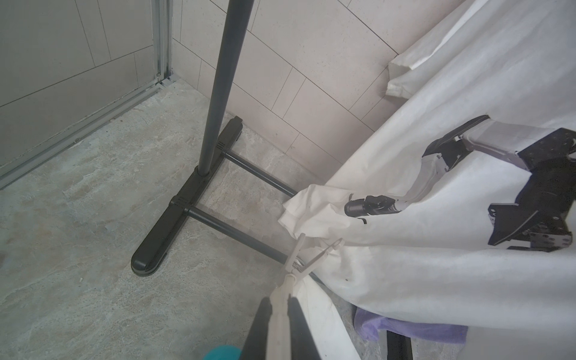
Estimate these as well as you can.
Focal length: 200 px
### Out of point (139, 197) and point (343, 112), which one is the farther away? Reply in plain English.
From the camera's viewpoint, the farther of point (139, 197) and point (343, 112) is point (343, 112).

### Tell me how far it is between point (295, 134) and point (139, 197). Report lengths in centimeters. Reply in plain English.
The 3D distance between point (295, 134) and point (139, 197) comes to 40.3 centimetres.

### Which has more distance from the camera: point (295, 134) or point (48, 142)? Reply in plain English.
Of point (48, 142) and point (295, 134), the one farther from the camera is point (295, 134).

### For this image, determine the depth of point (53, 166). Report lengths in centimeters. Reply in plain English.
Point (53, 166) is at a depth of 33.0 centimetres.

